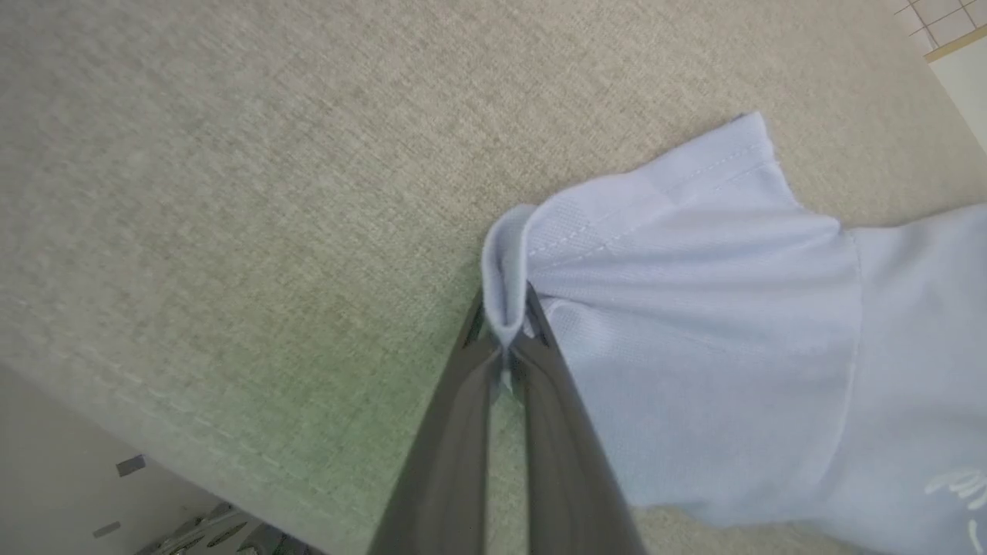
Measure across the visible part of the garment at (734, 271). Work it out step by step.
True span ≈ 13.1 cm
Endpoints: (734, 121), (734, 524)
Span in the image = 524 - 121 = 403 px
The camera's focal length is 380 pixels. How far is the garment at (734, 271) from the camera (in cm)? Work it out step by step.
Depth = focal length · true span / span in the image = 380 · 13.1 / 403 = 12.4 cm
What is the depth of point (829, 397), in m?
0.121
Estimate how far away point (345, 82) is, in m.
0.099
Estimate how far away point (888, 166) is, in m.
0.175
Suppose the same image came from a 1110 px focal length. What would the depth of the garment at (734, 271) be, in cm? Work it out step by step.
Depth = focal length · true span / span in the image = 1110 · 13.1 / 403 = 36.1 cm
